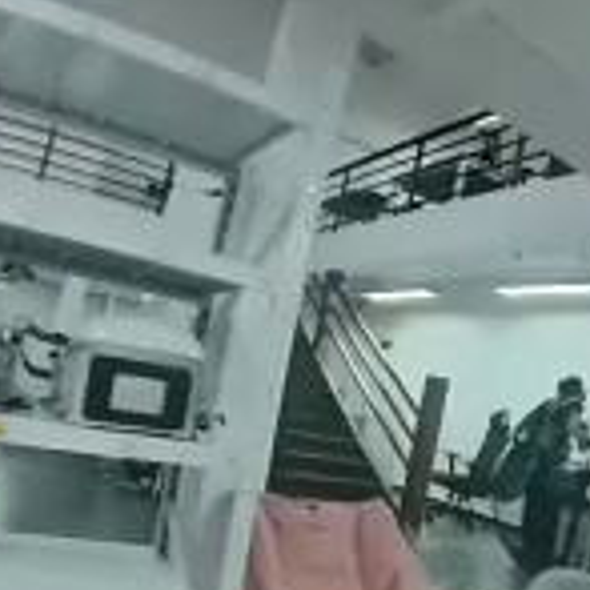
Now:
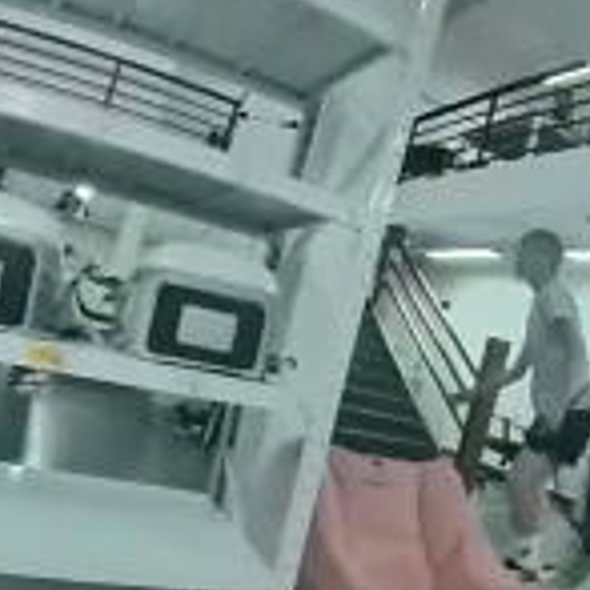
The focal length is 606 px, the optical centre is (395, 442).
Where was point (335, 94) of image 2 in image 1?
[252, 164]
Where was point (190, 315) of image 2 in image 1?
[122, 383]
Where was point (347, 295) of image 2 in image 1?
[269, 354]
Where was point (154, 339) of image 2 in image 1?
[89, 407]
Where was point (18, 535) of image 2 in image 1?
out of view
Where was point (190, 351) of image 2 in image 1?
[124, 416]
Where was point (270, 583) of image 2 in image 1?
out of view
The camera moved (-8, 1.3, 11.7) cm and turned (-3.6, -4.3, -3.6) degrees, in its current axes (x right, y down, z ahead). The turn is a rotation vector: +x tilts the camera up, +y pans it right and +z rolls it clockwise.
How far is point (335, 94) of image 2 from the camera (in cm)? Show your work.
Same point in image 1: (252, 164)
Lens distortion: too large to triangulate
Depth by eye ≈ 165.5 cm
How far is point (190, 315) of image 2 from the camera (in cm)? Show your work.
Same point in image 1: (122, 383)
Lens distortion: too large to triangulate
Depth by eye ≈ 117.6 cm
